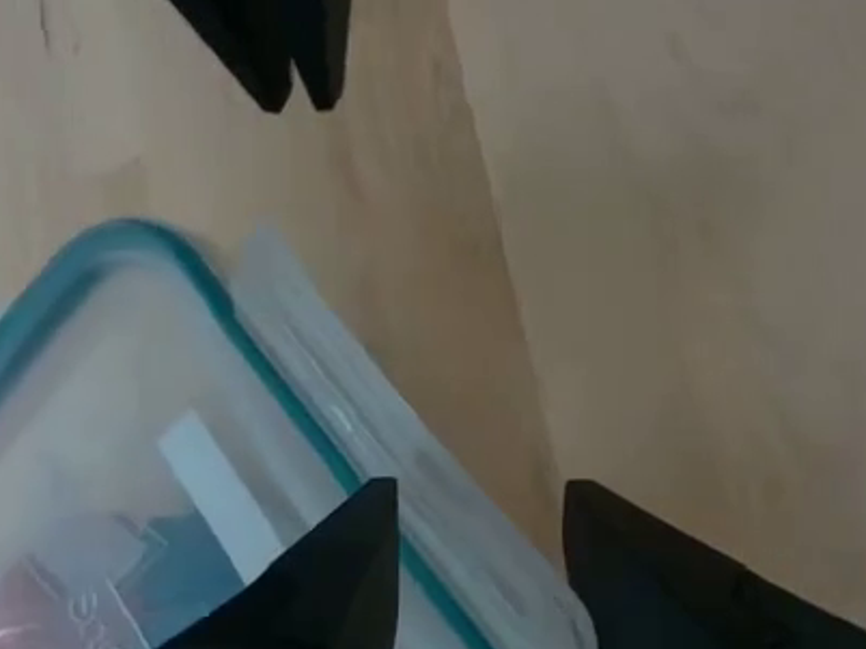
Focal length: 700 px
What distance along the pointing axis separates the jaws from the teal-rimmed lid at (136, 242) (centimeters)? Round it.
Estimated 18 cm.
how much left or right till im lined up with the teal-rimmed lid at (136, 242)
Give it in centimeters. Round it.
12 cm left, more or less.
